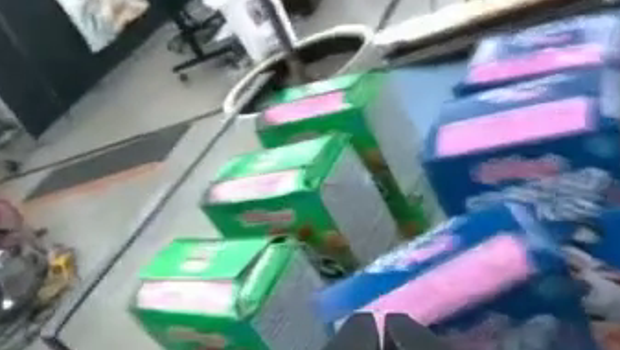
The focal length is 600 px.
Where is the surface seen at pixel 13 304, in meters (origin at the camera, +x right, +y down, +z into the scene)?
(-1.414, 0.622, 2.822)

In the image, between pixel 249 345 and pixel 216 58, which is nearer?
pixel 249 345

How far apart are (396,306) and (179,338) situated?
4.51 inches

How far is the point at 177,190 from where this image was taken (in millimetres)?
296

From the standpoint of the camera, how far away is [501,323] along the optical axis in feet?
0.518

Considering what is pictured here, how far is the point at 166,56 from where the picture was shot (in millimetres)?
5590

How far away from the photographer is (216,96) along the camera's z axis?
407.1 cm

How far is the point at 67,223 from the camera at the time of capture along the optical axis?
3.501 metres

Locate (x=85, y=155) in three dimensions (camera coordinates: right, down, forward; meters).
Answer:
(-1.637, -0.132, 4.423)

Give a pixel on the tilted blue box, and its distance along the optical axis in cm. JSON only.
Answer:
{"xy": [468, 291], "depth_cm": 15.5}

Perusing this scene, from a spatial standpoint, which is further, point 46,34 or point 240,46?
point 46,34

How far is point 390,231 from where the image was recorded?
11.62 inches

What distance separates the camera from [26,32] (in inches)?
205.19

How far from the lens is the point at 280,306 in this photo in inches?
8.40

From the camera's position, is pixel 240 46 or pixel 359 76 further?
pixel 240 46

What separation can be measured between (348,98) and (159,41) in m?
6.193

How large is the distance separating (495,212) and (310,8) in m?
4.428

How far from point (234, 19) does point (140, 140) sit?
1030 millimetres
